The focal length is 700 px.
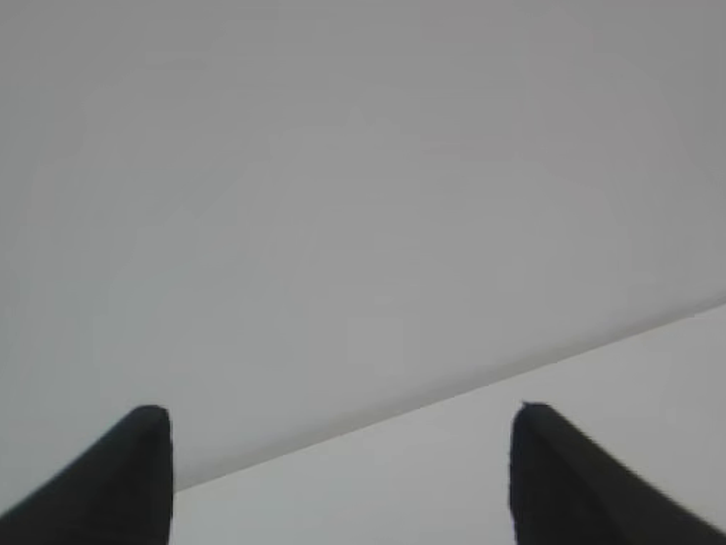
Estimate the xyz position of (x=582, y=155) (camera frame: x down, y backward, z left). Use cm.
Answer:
(-10.0, -61.0, -18.6)

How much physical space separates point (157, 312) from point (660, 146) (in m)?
0.460

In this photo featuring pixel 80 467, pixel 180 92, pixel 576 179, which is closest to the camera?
pixel 80 467

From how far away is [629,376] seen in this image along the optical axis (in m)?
0.640

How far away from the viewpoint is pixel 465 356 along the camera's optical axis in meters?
0.646

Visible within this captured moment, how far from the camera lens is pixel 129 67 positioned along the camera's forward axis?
42.0 cm

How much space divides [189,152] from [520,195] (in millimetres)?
285

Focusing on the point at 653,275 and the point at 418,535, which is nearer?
the point at 418,535

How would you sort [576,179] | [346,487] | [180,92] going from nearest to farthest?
1. [180,92]
2. [346,487]
3. [576,179]

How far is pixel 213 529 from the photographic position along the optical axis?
48.7cm

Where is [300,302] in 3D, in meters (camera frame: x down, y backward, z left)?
(0.023, -0.545, 0.049)

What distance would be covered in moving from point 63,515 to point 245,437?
505 millimetres

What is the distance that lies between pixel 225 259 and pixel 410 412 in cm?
21.9

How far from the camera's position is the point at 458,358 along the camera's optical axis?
2.108ft

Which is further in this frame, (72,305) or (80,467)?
(72,305)

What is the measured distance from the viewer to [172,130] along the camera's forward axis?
447mm

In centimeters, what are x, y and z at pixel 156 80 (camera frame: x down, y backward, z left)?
(-11.8, -43.0, 12.7)

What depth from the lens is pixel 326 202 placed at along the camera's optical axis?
519mm

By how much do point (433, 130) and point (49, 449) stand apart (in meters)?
0.368

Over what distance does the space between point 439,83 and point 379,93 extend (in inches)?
1.95

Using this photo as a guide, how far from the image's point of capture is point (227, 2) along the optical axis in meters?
0.431

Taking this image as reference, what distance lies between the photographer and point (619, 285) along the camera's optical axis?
697 millimetres

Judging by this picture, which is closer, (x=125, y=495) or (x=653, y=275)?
(x=125, y=495)
